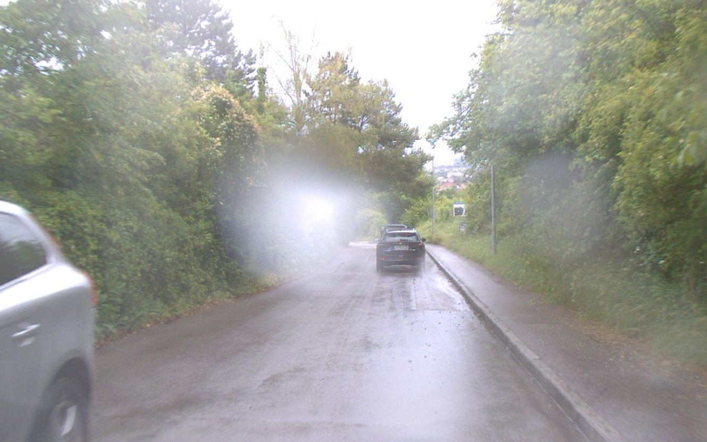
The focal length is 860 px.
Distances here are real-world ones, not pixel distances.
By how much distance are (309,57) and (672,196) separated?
31.5 meters

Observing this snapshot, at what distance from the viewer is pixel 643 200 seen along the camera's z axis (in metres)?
8.44

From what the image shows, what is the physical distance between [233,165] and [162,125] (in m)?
3.20

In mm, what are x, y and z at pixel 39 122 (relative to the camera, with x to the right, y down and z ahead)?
(-3926, -1177, 11154)

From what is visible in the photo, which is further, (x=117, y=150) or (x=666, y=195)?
(x=117, y=150)

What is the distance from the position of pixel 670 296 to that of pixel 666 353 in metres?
0.80

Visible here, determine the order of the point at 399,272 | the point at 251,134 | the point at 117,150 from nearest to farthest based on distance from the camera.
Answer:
the point at 117,150 < the point at 251,134 < the point at 399,272

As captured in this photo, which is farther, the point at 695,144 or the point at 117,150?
the point at 117,150

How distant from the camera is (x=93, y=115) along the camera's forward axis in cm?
1050

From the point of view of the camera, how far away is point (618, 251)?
12875 millimetres

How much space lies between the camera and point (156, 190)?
15.0 m

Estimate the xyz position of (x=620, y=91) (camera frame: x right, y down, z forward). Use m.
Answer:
(3.28, -1.52, 10.42)

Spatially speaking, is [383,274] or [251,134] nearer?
[251,134]

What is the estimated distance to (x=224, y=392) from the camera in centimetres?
843

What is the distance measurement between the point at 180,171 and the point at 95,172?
131 inches

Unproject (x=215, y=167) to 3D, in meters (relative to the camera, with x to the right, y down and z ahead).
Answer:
(-2.77, -1.03, 17.62)

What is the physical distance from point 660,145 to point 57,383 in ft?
20.8

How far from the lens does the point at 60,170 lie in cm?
1212

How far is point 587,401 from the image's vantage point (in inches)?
282

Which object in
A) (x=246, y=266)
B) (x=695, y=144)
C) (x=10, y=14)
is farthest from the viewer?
(x=246, y=266)

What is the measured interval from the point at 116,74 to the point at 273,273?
11313 millimetres

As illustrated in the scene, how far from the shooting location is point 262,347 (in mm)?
11227

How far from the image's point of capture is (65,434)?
181 inches
